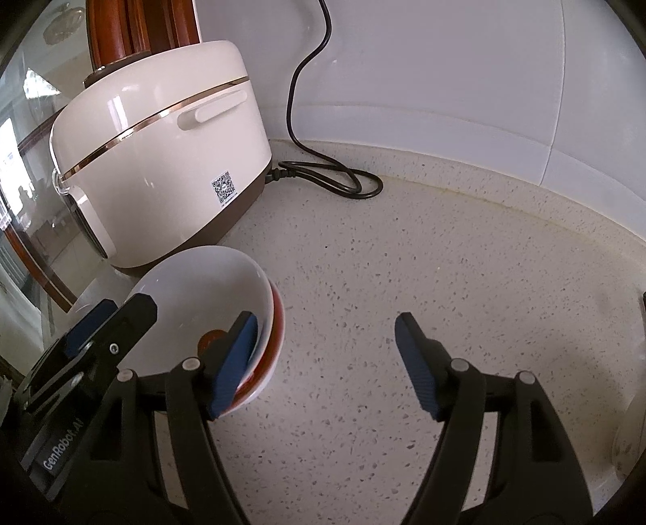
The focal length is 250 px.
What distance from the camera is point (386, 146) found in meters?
0.286

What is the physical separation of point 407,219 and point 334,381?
0.178m

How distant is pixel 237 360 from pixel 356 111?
0.974 ft

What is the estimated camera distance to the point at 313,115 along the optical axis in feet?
0.988

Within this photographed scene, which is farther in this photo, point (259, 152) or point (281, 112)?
point (281, 112)

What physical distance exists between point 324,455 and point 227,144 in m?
0.264

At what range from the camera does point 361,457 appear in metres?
0.111

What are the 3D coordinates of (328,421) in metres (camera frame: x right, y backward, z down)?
(0.001, -0.130, 0.100)

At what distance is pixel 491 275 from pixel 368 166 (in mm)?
206

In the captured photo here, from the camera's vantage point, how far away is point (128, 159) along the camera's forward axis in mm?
138

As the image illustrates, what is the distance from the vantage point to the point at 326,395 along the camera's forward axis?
14.2 cm

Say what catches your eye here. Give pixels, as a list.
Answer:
- bowl (206, 299)

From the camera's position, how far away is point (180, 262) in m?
0.143

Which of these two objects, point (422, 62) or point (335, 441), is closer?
point (335, 441)

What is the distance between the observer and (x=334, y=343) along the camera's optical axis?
16.8 cm

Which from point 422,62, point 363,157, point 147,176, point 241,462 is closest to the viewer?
point 241,462

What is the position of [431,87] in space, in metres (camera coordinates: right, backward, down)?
(0.113, -0.206, -0.184)

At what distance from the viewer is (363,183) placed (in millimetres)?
306
